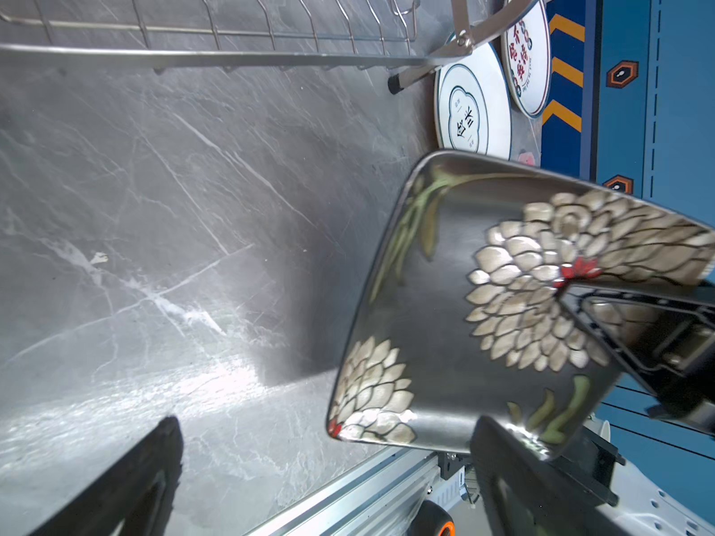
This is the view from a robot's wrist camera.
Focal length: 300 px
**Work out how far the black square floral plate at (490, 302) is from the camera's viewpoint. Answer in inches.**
The black square floral plate at (490, 302) is at a depth of 7.9 inches.

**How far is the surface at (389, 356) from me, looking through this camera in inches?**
From where the picture was taken, the surface at (389, 356) is about 8.0 inches away.

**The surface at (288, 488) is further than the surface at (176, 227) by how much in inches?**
The depth gap between the surface at (176, 227) and the farther surface at (288, 488) is 2.8 inches.

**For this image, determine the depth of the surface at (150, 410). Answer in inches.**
The scene depth at the surface at (150, 410) is 6.9 inches.

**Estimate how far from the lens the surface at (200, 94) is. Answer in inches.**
The range from the camera to the surface at (200, 94) is 7.2 inches.

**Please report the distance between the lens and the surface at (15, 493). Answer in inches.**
From the lens, the surface at (15, 493) is about 5.3 inches away.

